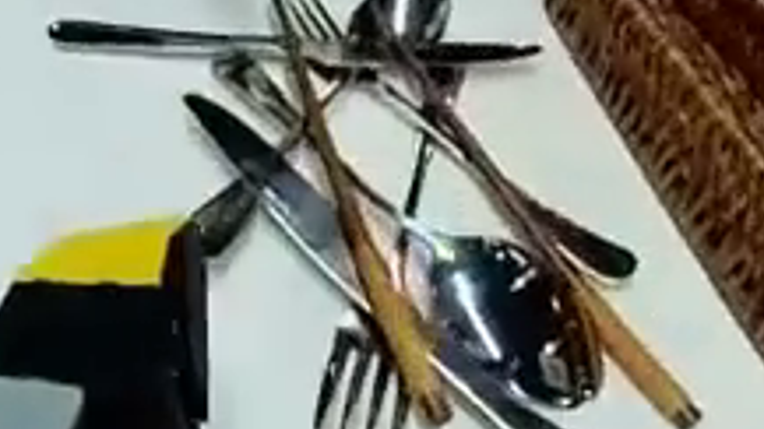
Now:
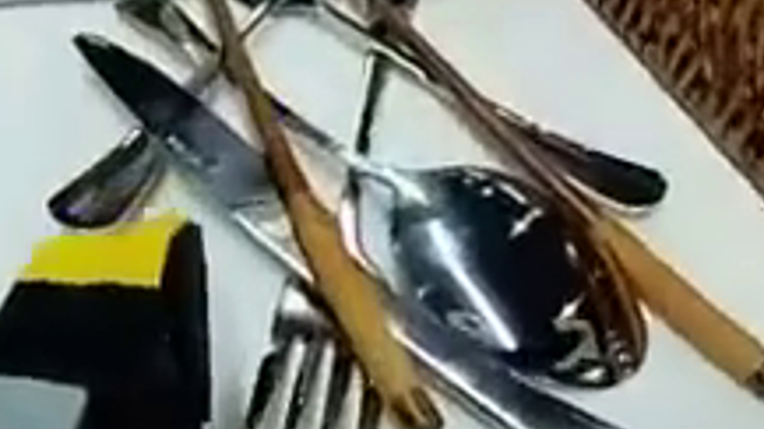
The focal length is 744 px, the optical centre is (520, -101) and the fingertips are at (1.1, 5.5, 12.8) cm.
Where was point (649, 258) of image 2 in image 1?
[613, 318]
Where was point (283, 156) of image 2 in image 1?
[351, 211]
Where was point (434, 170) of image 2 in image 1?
[463, 237]
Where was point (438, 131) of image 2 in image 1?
[468, 204]
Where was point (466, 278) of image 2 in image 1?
[478, 317]
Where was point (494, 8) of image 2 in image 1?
[523, 98]
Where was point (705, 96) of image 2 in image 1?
[681, 195]
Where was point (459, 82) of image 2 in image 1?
[487, 162]
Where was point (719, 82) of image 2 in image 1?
[693, 184]
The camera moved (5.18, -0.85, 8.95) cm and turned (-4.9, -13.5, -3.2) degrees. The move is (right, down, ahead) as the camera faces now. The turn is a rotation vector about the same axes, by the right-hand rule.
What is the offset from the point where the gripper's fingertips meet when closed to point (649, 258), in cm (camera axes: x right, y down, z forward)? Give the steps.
In image 1: (613, 318)
Lens distortion: too large to triangulate
Depth ≈ 15.9 cm
Right of the camera ≈ 3.0 cm
Down from the camera ≈ 8.5 cm
From the fingertips = (right, down, depth) - fingertips = (3.0, 8.5, 15.9) - (1.1, 5.5, 12.8) = (1.9, 3.0, 3.1) cm
Would closing now pinch that exact spot? no
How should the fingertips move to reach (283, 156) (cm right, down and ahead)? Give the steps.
In image 1: (351, 211)
Lens distortion: large, but it has little effect on this depth
Corrected for the turn = (351, 211) rotated by (4.9, 13.5, 3.2) degrees = (517, 127)
Disparity in x = 517 - 283 = 234 px
Pixels from centre = 517 - 520 = -3 px
Depth = (focal length × move right - pixels from centre × move ahead) / disparity = (744 × 5.18 - (-3) × 8.95) / 234 = (3853.92 - (-26.85)) / 234 = 3880.77 / 234 = 16.6 cm
Right of the camera ≈ -5.8 cm
Down from the camera ≈ 6.2 cm
From the fingertips = (right, down, depth) - fingertips = (-5.8, 6.2, 16.6) - (1.1, 5.5, 12.8) = (-6.9, 0.7, 3.8) cm
Would closing now pinch that exact spot? no
